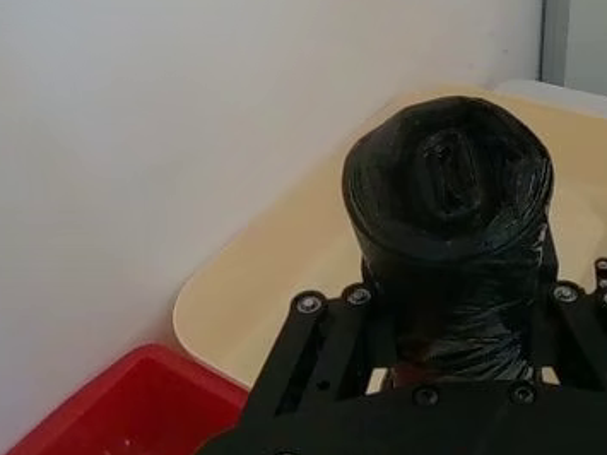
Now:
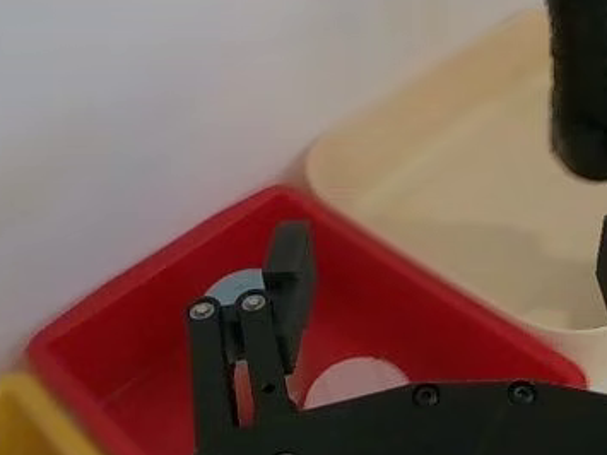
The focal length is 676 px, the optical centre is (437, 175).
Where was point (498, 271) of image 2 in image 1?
hidden
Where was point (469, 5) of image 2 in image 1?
[341, 97]
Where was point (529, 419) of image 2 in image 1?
on the gripper
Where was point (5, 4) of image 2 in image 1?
out of view
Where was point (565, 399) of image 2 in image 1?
on the gripper
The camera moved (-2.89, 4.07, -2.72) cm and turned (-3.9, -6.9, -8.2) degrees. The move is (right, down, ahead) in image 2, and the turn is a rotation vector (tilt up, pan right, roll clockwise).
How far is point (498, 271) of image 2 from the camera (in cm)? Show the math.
In image 1: hidden, so can't triangulate
Depth ≈ 52.3 cm
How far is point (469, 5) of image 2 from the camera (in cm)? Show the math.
In image 1: (341, 97)
Lens distortion: small
Corrected for the turn = (341, 97) rotated by (3.9, 6.9, 8.2) degrees = (438, 44)
Shift in y = 44 - 5 = 39 px
Pixels from centre = 44 - 175 = -131 px
Depth = (focal length * move down - pixels from centre * move ahead) / shift = (676 * 4.07 - (-131) * (-2.72)) / 39 = (2751.32 - 356.32) / 39 = 2395 / 39 = 61.4 cm
